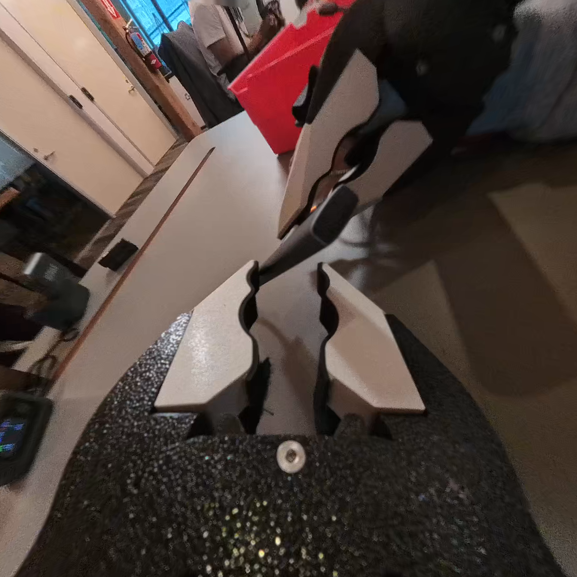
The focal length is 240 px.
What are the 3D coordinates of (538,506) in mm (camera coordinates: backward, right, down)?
(-92, 95, 83)

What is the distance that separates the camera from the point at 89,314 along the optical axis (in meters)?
0.373

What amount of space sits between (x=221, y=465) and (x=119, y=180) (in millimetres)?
4728

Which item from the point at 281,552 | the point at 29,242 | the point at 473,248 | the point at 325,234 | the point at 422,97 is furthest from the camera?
the point at 29,242

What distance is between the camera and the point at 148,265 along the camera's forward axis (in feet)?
1.222

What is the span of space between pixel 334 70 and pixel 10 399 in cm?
40.0

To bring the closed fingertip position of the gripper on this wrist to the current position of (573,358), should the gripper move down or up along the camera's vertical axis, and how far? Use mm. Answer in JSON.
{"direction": "down", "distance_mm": 47}

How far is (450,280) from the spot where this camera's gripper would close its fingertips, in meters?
0.103

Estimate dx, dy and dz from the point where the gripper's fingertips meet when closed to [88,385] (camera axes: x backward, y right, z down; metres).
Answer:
(-0.118, -0.224, 0.123)

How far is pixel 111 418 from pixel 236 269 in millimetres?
212

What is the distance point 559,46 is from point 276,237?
22.7cm

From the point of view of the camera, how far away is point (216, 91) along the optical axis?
70.03 inches

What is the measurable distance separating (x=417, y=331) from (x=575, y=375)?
6.3 centimetres

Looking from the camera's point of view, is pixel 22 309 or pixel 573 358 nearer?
pixel 573 358

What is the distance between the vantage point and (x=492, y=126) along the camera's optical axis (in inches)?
6.98

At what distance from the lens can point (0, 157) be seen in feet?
8.661

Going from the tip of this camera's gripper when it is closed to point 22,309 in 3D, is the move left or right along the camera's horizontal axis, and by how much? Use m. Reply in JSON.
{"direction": "left", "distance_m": 1.593}

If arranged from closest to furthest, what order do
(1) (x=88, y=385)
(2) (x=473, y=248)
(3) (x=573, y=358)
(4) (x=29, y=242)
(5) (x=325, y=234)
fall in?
(5) (x=325, y=234) < (3) (x=573, y=358) < (2) (x=473, y=248) < (1) (x=88, y=385) < (4) (x=29, y=242)

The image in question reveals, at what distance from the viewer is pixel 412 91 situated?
0.134m

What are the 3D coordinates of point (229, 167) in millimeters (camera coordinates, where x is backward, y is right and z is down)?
(-451, -111, -225)

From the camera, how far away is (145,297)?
323 millimetres

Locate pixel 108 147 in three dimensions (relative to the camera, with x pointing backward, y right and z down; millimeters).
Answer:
(-3549, -2646, -2073)

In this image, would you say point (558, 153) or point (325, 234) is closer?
point (325, 234)

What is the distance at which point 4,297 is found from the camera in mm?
2656

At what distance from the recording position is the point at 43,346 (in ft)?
1.265

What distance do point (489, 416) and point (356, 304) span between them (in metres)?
0.084

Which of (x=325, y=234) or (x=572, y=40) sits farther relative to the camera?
(x=572, y=40)
